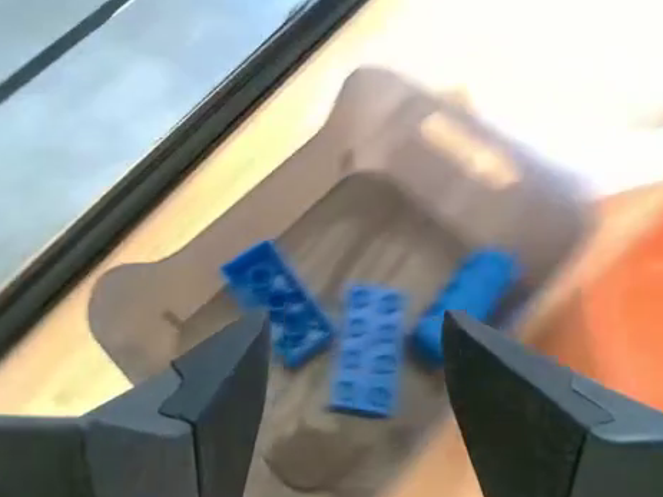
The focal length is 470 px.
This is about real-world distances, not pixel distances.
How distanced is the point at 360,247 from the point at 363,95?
0.087 m

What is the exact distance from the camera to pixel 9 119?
1298 millimetres

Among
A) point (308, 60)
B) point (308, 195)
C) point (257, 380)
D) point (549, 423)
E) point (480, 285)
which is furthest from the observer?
point (308, 60)

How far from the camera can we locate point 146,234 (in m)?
0.280

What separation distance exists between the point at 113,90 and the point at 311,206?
1.310 m

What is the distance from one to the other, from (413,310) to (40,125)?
4.623 ft

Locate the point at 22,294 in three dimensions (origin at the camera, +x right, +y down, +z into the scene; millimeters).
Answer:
(-185, 27, 267)

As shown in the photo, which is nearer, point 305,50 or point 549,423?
point 549,423

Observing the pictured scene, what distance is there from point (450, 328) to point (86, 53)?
5.417ft

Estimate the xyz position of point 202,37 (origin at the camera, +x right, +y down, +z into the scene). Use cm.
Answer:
(-40.7, -66.4, 143.9)

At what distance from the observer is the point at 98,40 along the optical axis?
56.33 inches

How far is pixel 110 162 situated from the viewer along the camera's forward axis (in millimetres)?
1235

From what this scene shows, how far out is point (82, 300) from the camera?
0.869 feet

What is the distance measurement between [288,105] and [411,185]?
104 mm

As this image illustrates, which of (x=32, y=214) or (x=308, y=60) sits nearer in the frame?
(x=308, y=60)

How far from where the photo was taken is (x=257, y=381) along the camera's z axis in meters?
0.088

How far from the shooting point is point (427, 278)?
271 millimetres

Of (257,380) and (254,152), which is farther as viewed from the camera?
(254,152)

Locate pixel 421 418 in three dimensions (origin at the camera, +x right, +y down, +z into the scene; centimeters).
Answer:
(4.7, 8.9, 24.2)

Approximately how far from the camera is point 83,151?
1251mm

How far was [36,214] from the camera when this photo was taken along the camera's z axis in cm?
116.9

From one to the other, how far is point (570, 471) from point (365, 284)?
0.209 m

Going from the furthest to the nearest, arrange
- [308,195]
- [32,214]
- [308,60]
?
[32,214] > [308,60] > [308,195]
